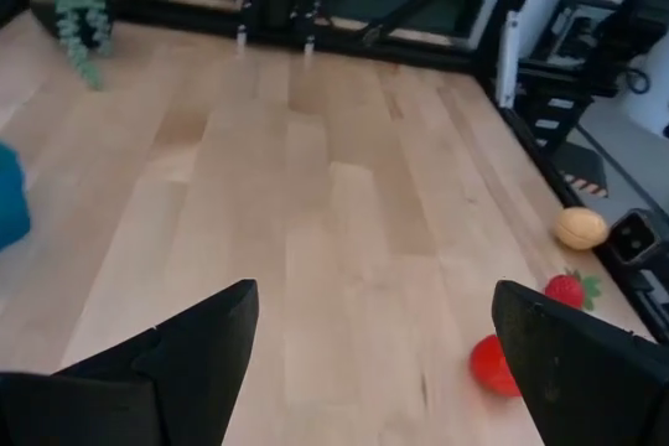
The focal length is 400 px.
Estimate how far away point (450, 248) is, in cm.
38.4
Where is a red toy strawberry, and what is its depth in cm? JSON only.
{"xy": [572, 289], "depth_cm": 33.6}
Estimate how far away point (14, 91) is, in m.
0.43
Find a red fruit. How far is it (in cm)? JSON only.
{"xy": [491, 372], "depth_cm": 27.3}
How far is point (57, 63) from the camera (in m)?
0.48
